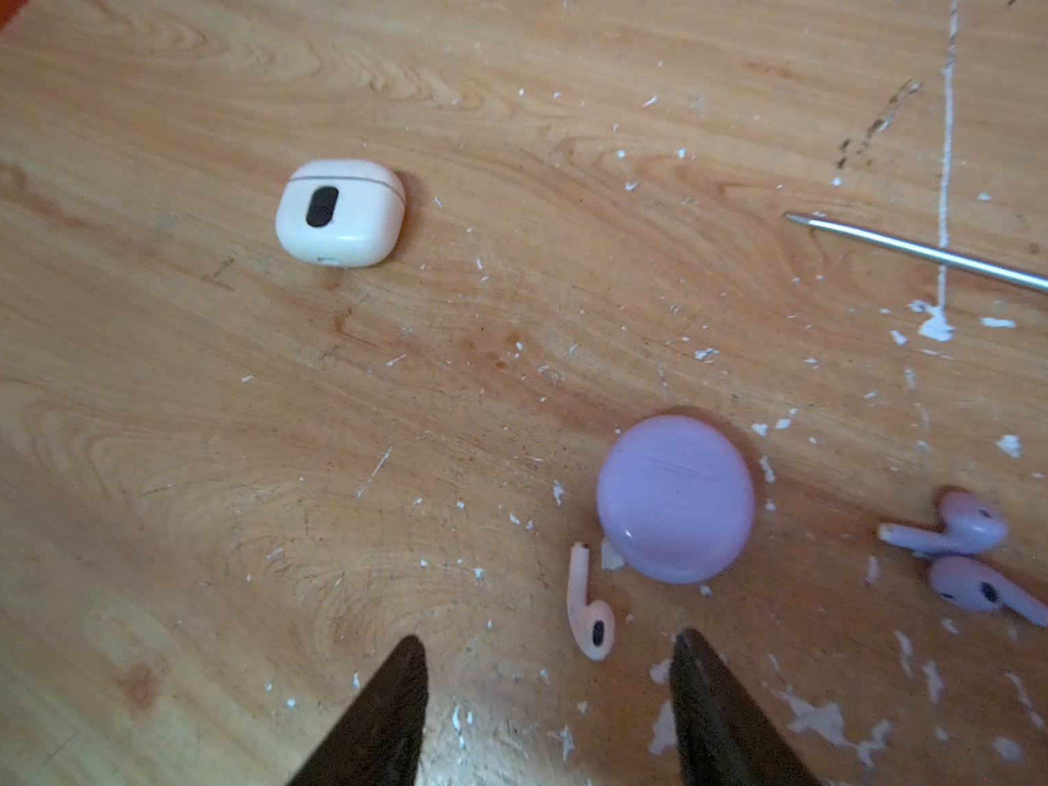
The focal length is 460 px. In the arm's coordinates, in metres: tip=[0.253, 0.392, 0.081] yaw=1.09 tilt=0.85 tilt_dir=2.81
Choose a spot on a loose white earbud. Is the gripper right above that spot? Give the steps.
Loose white earbud: pixel (593, 613)
Going straight down, the gripper lands at: (575, 630)
Error right in the image ≈ 0.005 m
Error up in the image ≈ 0.005 m
Image right, in the arm's axes = (cos(yaw), sin(yaw)) = (cos(1.09), sin(1.09)) = (0.462, 0.887)
Image up, in the arm's axes = (-sin(yaw), cos(yaw)) = (-0.887, 0.462)
Move = error right × image right + error up × image up = 0.005 × (0.462, 0.887) + 0.005 × (-0.887, 0.462) = (-0.002, 0.007) m
New position = tip + move = (0.253, 0.392) + (-0.002, 0.007) = (0.251, 0.399) m
Length of the move = √((-0.002)² + 0.007²) = 0.007 m
Lined up (within 0.02 m)? 0.007 < 0.02, so yes
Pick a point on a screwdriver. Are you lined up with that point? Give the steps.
Screwdriver: pixel (1045, 282)
Going straight down, the gripper lands at: (575, 630)
Error right in the image ≈ 0.172 m
Error up in the image ≈ 0.107 m
Image right, in the arm's axes = (cos(yaw), sin(yaw)) = (cos(1.09), sin(1.09)) = (0.462, 0.887)
Image up, in the arm's axes = (-sin(yaw), cos(yaw)) = (-0.887, 0.462)
Move = error right × image right + error up × image up = 0.172 × (0.462, 0.887) + 0.107 × (-0.887, 0.462) = (-0.015, 0.202) m
New position = tip + move = (0.253, 0.392) + (-0.015, 0.202) = (0.238, 0.594) m
Length of the move = √((-0.015)² + 0.202²) = 0.203 m
Lined up (within 0.02 m)? 0.203 ≥ 0.02, so no
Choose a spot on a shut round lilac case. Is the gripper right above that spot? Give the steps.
Shut round lilac case: pixel (677, 498)
Going straight down, the gripper lands at: (575, 630)
Error right in the image ≈ 0.033 m
Error up in the image ≈ 0.035 m
Image right, in the arm's axes = (cos(yaw), sin(yaw)) = (cos(1.09), sin(1.09)) = (0.462, 0.887)
Image up, in the arm's axes = (-sin(yaw), cos(yaw)) = (-0.887, 0.462)
Move = error right × image right + error up × image up = 0.033 × (0.462, 0.887) + 0.035 × (-0.887, 0.462) = (-0.016, 0.045) m
New position = tip + move = (0.253, 0.392) + (-0.016, 0.045) = (0.237, 0.437) m
Length of the move = √((-0.016)² + 0.045²) = 0.048 m
Lined up (within 0.02 m)? 0.048 ≥ 0.02, so no
